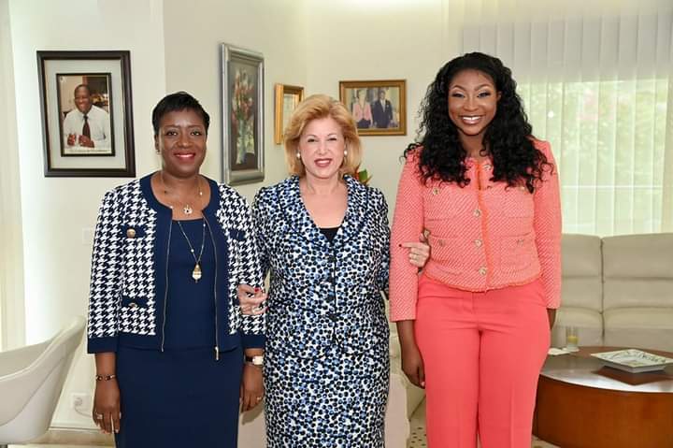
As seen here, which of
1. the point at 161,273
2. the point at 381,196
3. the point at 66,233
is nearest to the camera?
the point at 161,273

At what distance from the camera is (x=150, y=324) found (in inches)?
85.0

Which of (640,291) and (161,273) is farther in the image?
(640,291)

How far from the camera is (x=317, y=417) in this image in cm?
239

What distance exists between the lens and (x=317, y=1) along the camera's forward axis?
20.4 ft

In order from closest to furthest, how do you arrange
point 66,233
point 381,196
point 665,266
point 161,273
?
1. point 161,273
2. point 381,196
3. point 66,233
4. point 665,266

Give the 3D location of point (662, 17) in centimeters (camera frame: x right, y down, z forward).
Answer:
(237, -150, 561)

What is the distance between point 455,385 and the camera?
7.32 ft

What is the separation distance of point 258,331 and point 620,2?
4.50 meters

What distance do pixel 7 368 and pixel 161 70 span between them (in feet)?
5.38

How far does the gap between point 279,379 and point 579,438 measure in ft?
6.79

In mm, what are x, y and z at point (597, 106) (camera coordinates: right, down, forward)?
(1955, -881, 5766)

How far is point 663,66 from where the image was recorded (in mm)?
5641

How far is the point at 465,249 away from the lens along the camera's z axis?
2.26 metres

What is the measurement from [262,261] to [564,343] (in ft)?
10.3

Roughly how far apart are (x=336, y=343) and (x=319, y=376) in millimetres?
117

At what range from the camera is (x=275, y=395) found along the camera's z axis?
2.43 meters

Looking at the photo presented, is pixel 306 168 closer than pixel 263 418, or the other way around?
pixel 306 168

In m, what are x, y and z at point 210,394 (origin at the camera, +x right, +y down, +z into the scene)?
(-0.36, 0.49, 2.23)

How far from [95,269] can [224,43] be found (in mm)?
2586

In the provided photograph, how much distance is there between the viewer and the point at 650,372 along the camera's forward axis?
13.1 feet

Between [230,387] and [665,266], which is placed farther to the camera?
[665,266]

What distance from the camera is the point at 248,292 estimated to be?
2297 millimetres
